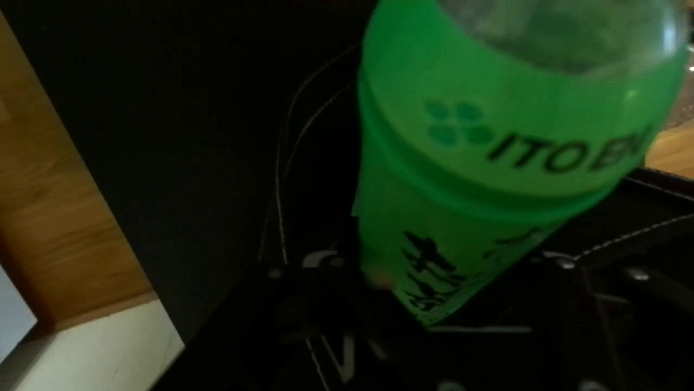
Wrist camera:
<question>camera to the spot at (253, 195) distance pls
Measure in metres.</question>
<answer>0.370</answer>
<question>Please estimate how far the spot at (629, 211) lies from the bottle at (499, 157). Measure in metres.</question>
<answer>0.204</answer>
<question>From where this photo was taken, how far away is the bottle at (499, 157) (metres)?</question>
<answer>0.074</answer>
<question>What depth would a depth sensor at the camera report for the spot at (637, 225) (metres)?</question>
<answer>0.215</answer>
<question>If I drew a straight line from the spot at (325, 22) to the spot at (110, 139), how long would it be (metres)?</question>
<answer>0.205</answer>
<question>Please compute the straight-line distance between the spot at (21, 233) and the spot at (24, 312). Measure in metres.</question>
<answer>0.152</answer>
